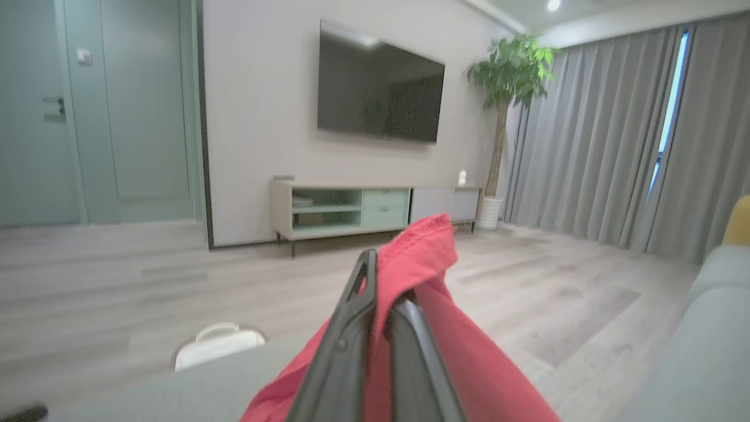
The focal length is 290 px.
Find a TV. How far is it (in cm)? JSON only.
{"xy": [381, 84], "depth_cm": 226.6}
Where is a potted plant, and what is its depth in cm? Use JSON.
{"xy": [510, 64], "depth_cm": 261.3}
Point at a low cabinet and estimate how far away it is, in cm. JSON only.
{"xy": [351, 207], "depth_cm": 209.7}
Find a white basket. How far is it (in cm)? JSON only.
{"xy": [217, 346], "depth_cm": 84.5}
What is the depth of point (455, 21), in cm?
265.0
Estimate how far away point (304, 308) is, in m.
1.318
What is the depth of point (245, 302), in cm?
133.1
